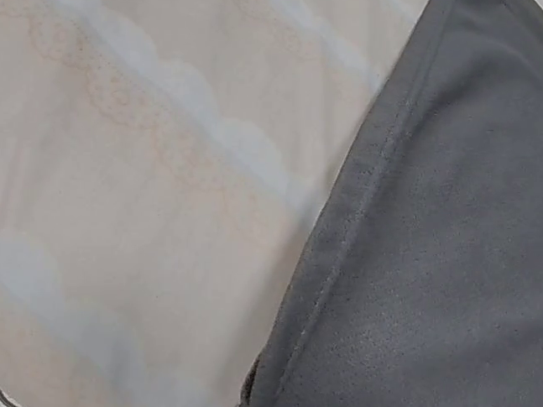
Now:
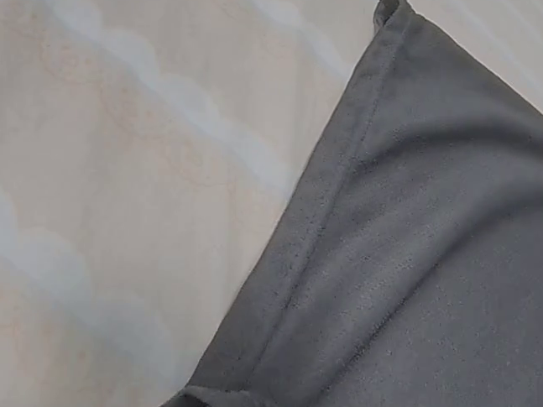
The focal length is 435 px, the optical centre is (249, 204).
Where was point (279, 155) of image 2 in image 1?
[360, 53]
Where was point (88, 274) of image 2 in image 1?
[216, 102]
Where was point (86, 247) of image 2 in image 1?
[214, 82]
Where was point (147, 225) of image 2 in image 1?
[262, 77]
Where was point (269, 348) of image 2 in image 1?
[362, 187]
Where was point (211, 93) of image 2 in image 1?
out of view
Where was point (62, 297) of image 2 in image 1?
[194, 115]
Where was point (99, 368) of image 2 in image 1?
[224, 176]
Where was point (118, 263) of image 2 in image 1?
[240, 99]
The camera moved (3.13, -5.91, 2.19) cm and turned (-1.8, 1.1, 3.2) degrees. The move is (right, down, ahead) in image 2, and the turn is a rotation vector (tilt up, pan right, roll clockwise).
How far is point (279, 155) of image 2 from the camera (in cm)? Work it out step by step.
Match in image 1: (360, 53)
Lens distortion: too large to triangulate
Estimated depth ≈ 16.6 cm
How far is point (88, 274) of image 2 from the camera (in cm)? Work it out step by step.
Match in image 1: (216, 102)
Lens distortion: too large to triangulate
Estimated depth ≈ 12.3 cm
